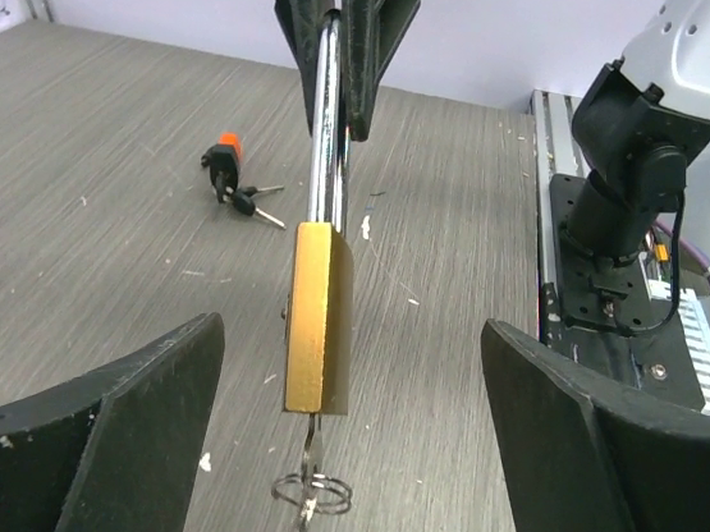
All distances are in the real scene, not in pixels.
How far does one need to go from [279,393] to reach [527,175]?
1.159 feet

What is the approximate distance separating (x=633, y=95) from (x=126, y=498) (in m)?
0.373

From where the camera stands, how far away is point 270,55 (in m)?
0.712

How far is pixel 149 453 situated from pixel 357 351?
0.846ft

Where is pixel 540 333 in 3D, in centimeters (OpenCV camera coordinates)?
(14.1, 5.1, 38.0)

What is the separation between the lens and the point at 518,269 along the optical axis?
0.421m

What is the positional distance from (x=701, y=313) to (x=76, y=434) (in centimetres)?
45.7

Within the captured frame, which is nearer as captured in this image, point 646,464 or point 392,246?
point 646,464

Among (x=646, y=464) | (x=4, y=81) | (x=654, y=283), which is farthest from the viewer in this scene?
(x=4, y=81)

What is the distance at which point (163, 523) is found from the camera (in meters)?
0.102

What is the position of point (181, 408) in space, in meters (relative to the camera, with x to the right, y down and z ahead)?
(-0.039, 0.032, 0.111)

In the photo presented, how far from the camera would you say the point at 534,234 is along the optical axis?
455 millimetres

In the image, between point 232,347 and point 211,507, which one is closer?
point 211,507

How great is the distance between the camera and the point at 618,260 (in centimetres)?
41.2

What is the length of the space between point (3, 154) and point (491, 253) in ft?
1.523

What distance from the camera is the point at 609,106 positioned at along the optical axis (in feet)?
1.162

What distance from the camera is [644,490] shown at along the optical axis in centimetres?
6.4

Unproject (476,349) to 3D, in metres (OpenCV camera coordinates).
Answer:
(0.087, 0.060, 0.357)

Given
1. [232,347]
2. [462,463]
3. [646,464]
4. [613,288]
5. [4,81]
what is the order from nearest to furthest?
[646,464] → [462,463] → [232,347] → [613,288] → [4,81]

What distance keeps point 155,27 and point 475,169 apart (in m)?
0.520

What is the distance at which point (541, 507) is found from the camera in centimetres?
9.9

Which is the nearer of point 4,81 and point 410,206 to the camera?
point 410,206

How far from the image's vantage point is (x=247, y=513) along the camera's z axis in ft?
0.875
